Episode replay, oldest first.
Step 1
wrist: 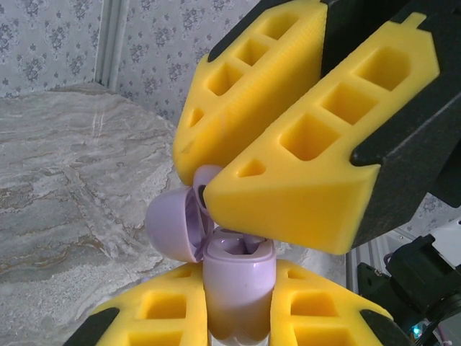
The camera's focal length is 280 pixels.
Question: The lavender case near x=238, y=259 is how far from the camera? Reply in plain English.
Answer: Along the camera's viewing axis, the lavender case near x=238, y=259 is 70 millimetres out.

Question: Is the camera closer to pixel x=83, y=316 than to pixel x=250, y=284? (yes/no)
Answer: No.

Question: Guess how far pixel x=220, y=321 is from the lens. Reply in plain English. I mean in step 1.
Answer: The camera sees pixel x=220, y=321 at a depth of 73 millimetres.

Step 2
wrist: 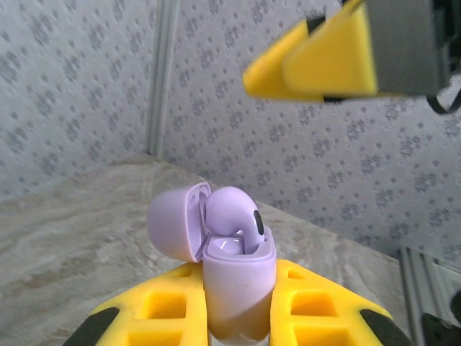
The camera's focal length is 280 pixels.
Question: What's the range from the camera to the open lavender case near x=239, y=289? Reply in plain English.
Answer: Looking through the camera, the open lavender case near x=239, y=289 is about 69 millimetres away.

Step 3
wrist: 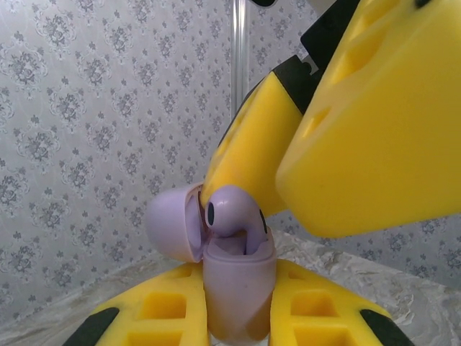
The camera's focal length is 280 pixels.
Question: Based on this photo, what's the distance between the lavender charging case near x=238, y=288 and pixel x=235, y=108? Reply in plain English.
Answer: The distance separating the lavender charging case near x=238, y=288 and pixel x=235, y=108 is roughly 847 millimetres.

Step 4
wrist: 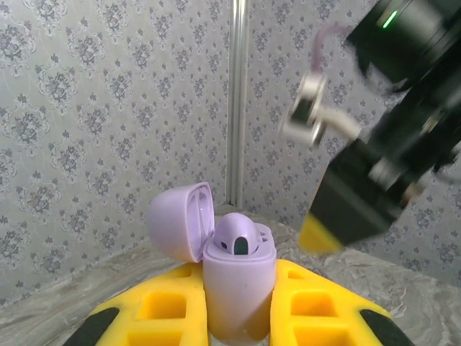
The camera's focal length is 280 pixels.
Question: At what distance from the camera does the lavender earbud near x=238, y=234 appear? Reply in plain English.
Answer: From where the picture was taken, the lavender earbud near x=238, y=234 is about 75 millimetres away.

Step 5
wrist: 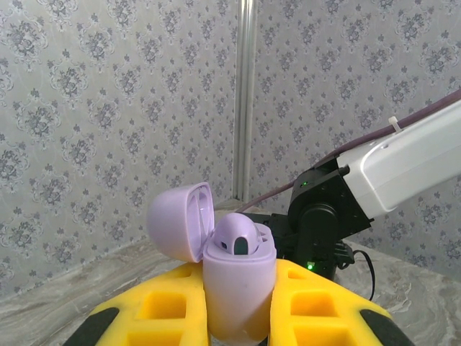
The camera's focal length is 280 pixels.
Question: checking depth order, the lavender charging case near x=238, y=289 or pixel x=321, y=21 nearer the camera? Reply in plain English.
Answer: Comparing the lavender charging case near x=238, y=289 with pixel x=321, y=21, the nearer to the camera is the lavender charging case near x=238, y=289.

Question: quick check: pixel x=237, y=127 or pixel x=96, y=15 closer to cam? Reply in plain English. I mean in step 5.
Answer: Of the two, pixel x=237, y=127 and pixel x=96, y=15, the one nearest the camera is pixel x=96, y=15.

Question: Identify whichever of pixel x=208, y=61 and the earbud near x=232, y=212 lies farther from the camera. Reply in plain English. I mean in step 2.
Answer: Depth comparison of pixel x=208, y=61 and the earbud near x=232, y=212: the farther is pixel x=208, y=61.

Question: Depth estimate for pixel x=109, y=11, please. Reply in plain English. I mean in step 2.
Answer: Along the camera's viewing axis, pixel x=109, y=11 is 600 millimetres out.

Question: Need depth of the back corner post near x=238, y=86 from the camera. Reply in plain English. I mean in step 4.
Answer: The estimated depth of the back corner post near x=238, y=86 from the camera is 858 millimetres.

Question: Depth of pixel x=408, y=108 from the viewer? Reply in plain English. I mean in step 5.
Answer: The depth of pixel x=408, y=108 is 630 millimetres.

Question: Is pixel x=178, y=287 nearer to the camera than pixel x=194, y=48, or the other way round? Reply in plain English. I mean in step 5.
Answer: Looking at pixel x=194, y=48 and pixel x=178, y=287, what sits nearer the lens is pixel x=178, y=287.

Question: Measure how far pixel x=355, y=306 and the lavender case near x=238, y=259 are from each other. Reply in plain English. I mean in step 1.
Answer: The segment joining pixel x=355, y=306 and the lavender case near x=238, y=259 has a length of 29 millimetres.

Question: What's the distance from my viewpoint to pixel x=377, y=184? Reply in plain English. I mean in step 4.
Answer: In camera coordinates, pixel x=377, y=184 has a depth of 194 millimetres.

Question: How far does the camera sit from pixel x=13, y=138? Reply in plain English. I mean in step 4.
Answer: Measured from the camera, pixel x=13, y=138 is 457 millimetres away.

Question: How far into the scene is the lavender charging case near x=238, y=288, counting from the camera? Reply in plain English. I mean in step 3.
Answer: The lavender charging case near x=238, y=288 lies at roughly 70 millimetres from the camera.

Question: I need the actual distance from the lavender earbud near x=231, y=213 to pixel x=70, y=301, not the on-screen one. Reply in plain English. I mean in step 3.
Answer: Measured point to point, the lavender earbud near x=231, y=213 and pixel x=70, y=301 are 600 millimetres apart.

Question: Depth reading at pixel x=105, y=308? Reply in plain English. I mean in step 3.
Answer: Pixel x=105, y=308 has a depth from the camera of 66 millimetres.

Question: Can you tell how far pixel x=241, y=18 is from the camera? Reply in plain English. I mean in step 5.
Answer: Looking through the camera, pixel x=241, y=18 is about 804 millimetres away.

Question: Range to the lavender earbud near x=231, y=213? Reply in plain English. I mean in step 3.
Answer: The distance from the camera to the lavender earbud near x=231, y=213 is 76 millimetres.

